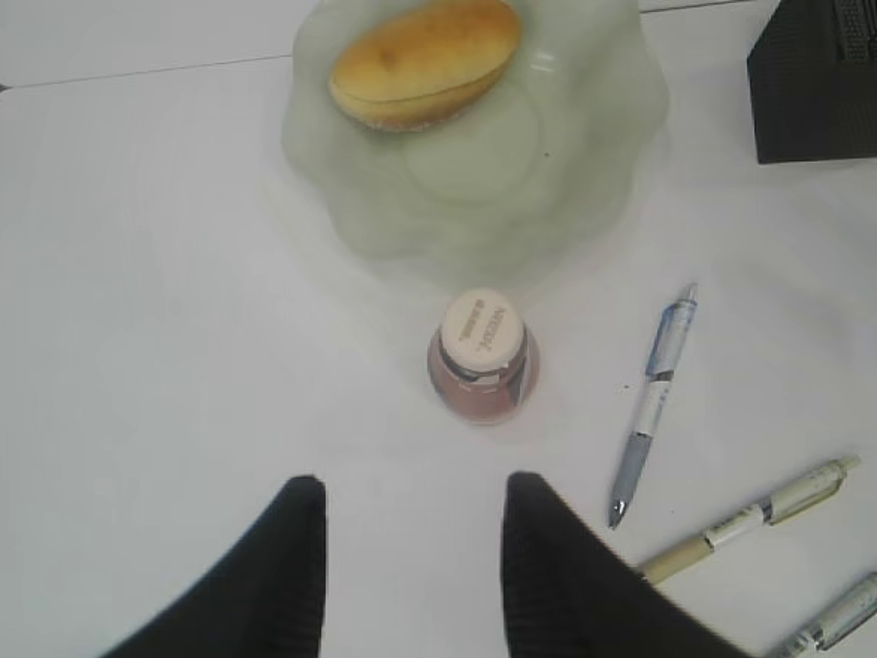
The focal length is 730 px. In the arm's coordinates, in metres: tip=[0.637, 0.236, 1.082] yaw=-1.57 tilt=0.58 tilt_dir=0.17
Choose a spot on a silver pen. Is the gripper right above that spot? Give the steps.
Silver pen: at (679, 314)
Spot straight below the gripper: (464, 497)
Gap right in the image ≈ 0.124 m
Gap up in the image ≈ 0.104 m
Image right, in the arm's axes = (cos(yaw), sin(yaw)) = (cos(-1.57), sin(-1.57)) = (0.001, -1.000)
Image up, in the arm's axes = (-sin(yaw), cos(yaw)) = (1.000, 0.001)
Move = gap right × image right + gap up × image up = 0.124 × (0.001, -1.000) + 0.104 × (1.000, 0.001) = (0.104, -0.124) m
Goal = tip + move = (0.637, 0.236) + (0.104, -0.124) = (0.741, 0.112) m
Length of the move = √(0.104² + (-0.124)²) = 0.162 m
Lined up (within 0.02 m)? 0.162 ≥ 0.02, so no
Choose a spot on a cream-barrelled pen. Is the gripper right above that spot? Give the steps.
Cream-barrelled pen: at (819, 485)
Spot straight below the gripper: (464, 497)
Gap right in the image ≈ 0.191 m
Gap up in the image ≈ 0.009 m
Image right, in the arm's axes = (cos(yaw), sin(yaw)) = (cos(-1.57), sin(-1.57)) = (0.001, -1.000)
Image up, in the arm's axes = (-sin(yaw), cos(yaw)) = (1.000, 0.001)
Move = gap right × image right + gap up × image up = 0.191 × (0.001, -1.000) + 0.009 × (1.000, 0.001) = (0.009, -0.191) m
Goal = tip + move = (0.637, 0.236) + (0.009, -0.191) = (0.646, 0.045) m
Length of the move = √(0.009² + (-0.191)²) = 0.191 m
Lined up (within 0.02 m)? 0.191 ≥ 0.02, so no
